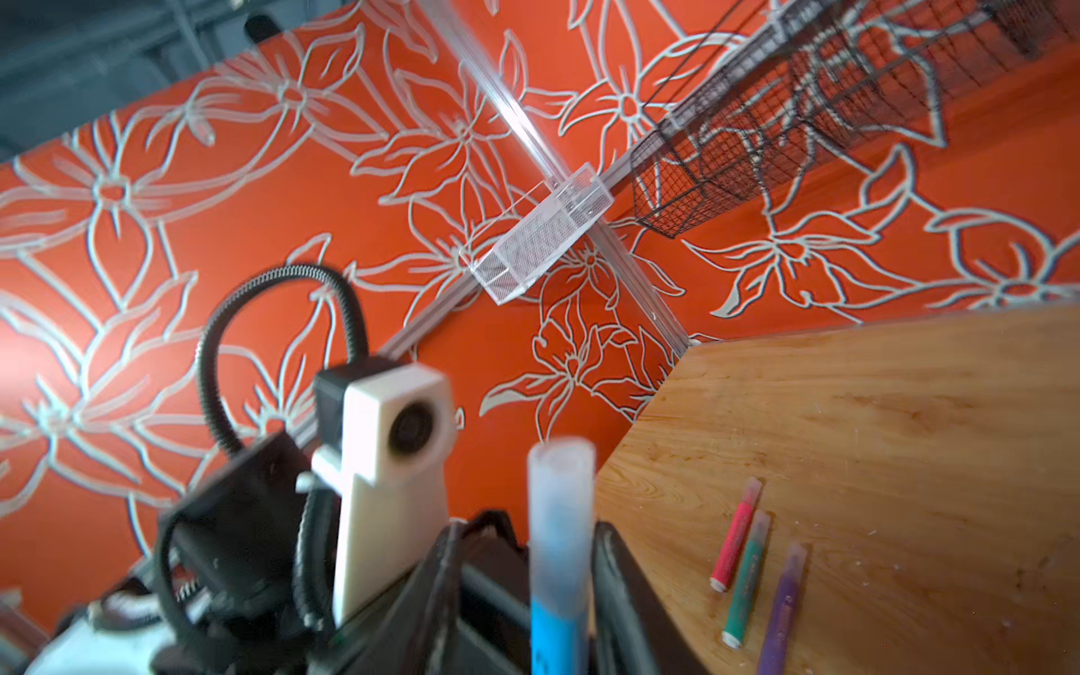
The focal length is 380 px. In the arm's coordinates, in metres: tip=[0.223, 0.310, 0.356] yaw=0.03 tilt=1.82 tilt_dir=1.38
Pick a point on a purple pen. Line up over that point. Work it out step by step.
Purple pen: pixel (774, 650)
Going straight down, the gripper lands: below the image
Gap right in the image ≈ 0.008 m
Gap up in the image ≈ 0.199 m
Image right, in the arm's axes = (cos(yaw), sin(yaw)) = (cos(0.03), sin(0.03)) = (1.000, 0.030)
Image up, in the arm's axes = (-sin(yaw), cos(yaw)) = (-0.030, 1.000)
Move = gap right × image right + gap up × image up = 0.008 × (1.000, 0.030) + 0.199 × (-0.030, 1.000) = (0.002, 0.199) m
Target = tip + move = (0.223, 0.310) + (0.002, 0.199) = (0.225, 0.509) m
Length of the move = √(0.002² + 0.199²) = 0.199 m
Lined up before moving (within 0.02 m)? 0.199 ≥ 0.02, so no
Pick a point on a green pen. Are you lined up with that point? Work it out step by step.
Green pen: pixel (748, 577)
Going straight down, the gripper lands: below the image
Gap right in the image ≈ 0.027 m
Gap up in the image ≈ 0.262 m
Image right, in the arm's axes = (cos(yaw), sin(yaw)) = (cos(0.03), sin(0.03)) = (1.000, 0.030)
Image up, in the arm's axes = (-sin(yaw), cos(yaw)) = (-0.030, 1.000)
Move = gap right × image right + gap up × image up = 0.027 × (1.000, 0.030) + 0.262 × (-0.030, 1.000) = (0.019, 0.263) m
Target = tip + move = (0.223, 0.310) + (0.019, 0.263) = (0.242, 0.573) m
Length of the move = √(0.019² + 0.263²) = 0.264 m
Lined up (within 0.02 m)? 0.264 ≥ 0.02, so no
